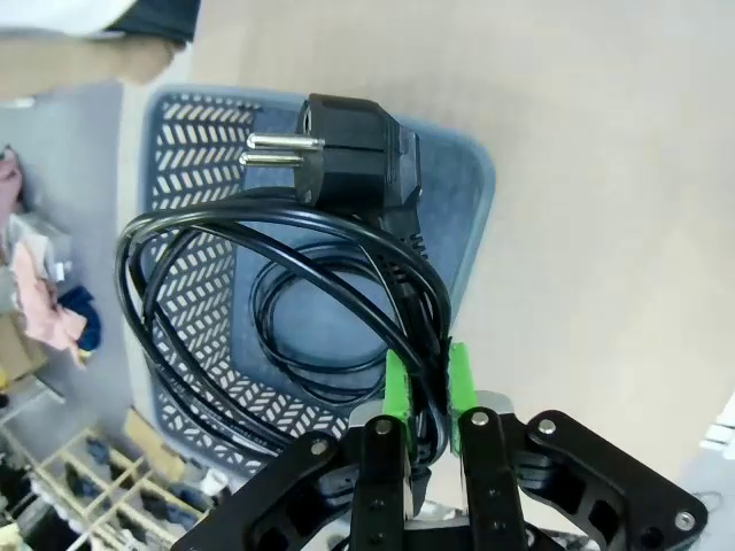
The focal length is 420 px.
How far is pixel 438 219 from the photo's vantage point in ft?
1.06

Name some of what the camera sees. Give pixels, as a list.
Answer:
- coiled cable (419,303)

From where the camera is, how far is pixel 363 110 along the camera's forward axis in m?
0.12

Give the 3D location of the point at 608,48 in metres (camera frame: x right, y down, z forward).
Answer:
(0.178, -0.173, 0.239)

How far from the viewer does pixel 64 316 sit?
1837 mm

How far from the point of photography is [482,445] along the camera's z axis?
0.10 meters

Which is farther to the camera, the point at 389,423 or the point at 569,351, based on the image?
the point at 569,351

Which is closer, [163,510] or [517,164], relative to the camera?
[517,164]

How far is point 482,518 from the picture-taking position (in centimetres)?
7.2

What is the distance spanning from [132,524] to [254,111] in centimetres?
262.4

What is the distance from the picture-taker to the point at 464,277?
21.2cm

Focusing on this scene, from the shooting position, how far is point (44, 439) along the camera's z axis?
294.3cm

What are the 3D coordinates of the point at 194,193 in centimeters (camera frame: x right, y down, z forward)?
(-13.8, -7.0, 30.6)

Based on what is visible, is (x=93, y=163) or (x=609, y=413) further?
(x=93, y=163)

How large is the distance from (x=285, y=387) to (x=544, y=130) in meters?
0.35

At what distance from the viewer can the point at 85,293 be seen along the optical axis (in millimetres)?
1903

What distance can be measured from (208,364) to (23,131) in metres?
2.48

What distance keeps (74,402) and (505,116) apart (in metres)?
3.24
